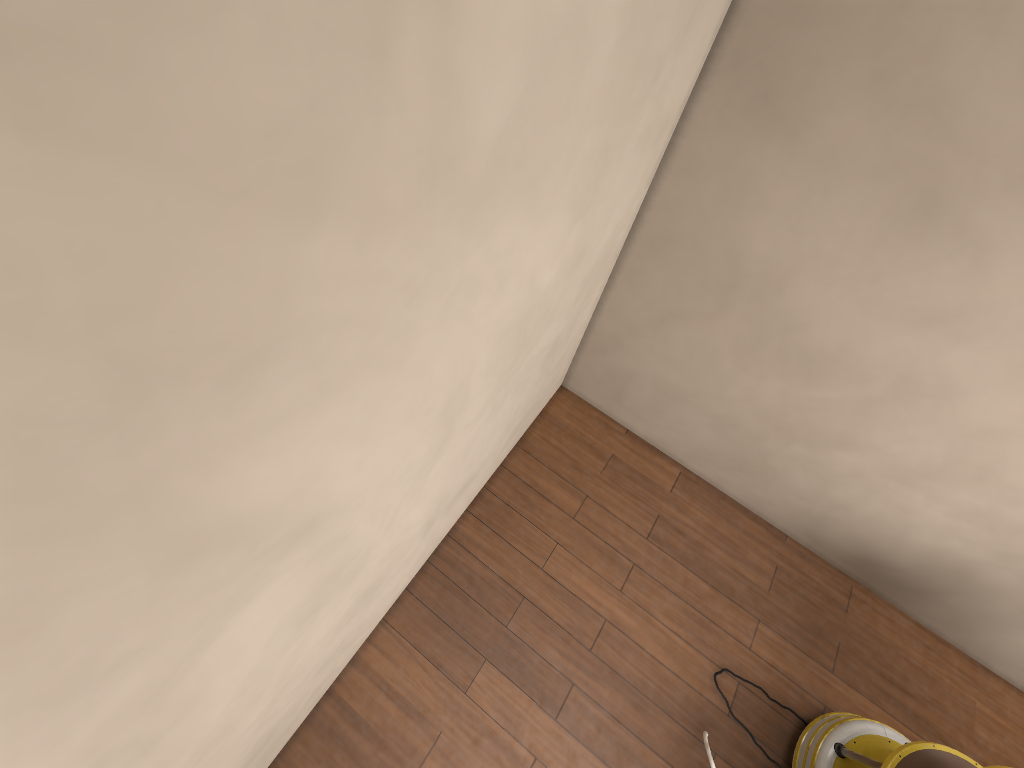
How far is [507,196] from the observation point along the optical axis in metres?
0.536

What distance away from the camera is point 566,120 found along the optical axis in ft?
1.812

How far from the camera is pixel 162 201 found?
21.8 centimetres

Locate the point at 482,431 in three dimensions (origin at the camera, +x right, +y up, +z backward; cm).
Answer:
(-9.6, -15.4, -128.4)

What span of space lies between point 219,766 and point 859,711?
8.249 feet

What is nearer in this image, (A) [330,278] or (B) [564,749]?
(A) [330,278]

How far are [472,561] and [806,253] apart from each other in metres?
1.812

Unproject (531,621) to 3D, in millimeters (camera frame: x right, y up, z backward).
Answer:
(91, -1109, -1845)

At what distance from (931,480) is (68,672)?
2170 millimetres

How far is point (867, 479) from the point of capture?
1571mm

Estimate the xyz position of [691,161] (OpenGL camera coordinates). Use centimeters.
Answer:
(52.1, 64.5, -114.6)

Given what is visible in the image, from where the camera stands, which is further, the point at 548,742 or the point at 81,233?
the point at 548,742

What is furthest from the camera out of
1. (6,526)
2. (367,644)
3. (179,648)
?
(367,644)

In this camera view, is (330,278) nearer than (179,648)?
Yes

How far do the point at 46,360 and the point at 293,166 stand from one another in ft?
0.587

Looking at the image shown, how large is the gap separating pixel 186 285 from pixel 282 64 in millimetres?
146

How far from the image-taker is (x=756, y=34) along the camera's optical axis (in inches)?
34.91

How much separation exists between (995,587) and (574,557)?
5.456 feet

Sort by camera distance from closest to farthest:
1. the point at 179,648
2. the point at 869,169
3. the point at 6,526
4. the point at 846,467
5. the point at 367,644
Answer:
the point at 6,526, the point at 179,648, the point at 869,169, the point at 846,467, the point at 367,644

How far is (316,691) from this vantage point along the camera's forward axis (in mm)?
1468

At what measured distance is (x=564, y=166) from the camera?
0.635m

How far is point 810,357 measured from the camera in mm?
1352

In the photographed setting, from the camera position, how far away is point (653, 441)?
229.3 centimetres
